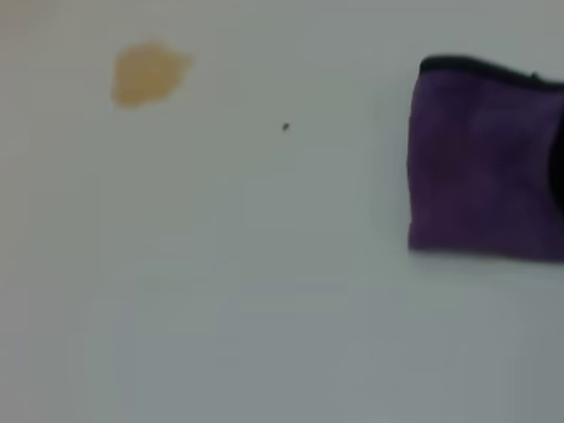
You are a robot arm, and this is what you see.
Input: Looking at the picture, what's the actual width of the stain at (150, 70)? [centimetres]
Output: approx. 4.1 cm
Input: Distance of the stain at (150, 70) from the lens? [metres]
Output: approx. 0.592 m
